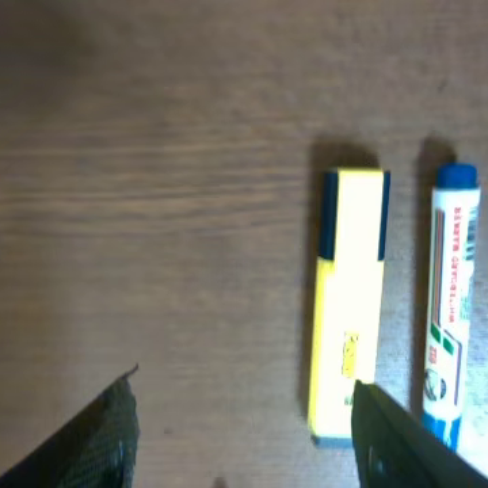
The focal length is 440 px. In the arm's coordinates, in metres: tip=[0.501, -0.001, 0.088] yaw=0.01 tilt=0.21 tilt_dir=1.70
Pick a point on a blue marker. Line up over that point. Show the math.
Blue marker: at (457, 187)
Going straight down, the gripper lands at: (253, 280)
Error right in the image ≈ 0.073 m
Error up in the image ≈ 0.039 m
Image right, in the arm's axes = (cos(yaw), sin(yaw)) = (cos(0.01), sin(0.01)) = (1.000, 0.010)
Image up, in the arm's axes = (-sin(yaw), cos(yaw)) = (-0.010, 1.000)
Move = error right × image right + error up × image up = 0.073 × (1.000, 0.010) + 0.039 × (-0.010, 1.000) = (0.073, 0.040) m
Goal = tip + move = (0.501, -0.001) + (0.073, 0.040) = (0.574, 0.039) m
Distance to move = √(0.073² + 0.040²) = 0.083 m
Lined up before moving (within 0.02 m)? 0.083 ≥ 0.02, so no
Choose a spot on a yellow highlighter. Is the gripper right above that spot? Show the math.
Yellow highlighter: at (351, 246)
Going straight down, the gripper lands at: (253, 280)
Error right in the image ≈ 0.036 m
Error up in the image ≈ 0.018 m
Image right, in the arm's axes = (cos(yaw), sin(yaw)) = (cos(0.01), sin(0.01)) = (1.000, 0.010)
Image up, in the arm's axes = (-sin(yaw), cos(yaw)) = (-0.010, 1.000)
Move = error right × image right + error up × image up = 0.036 × (1.000, 0.010) + 0.018 × (-0.010, 1.000) = (0.036, 0.018) m
Goal = tip + move = (0.501, -0.001) + (0.036, 0.018) = (0.537, 0.017) m
Distance to move = √(0.036² + 0.018²) = 0.040 m
Lined up (within 0.02 m)? 0.040 ≥ 0.02, so no
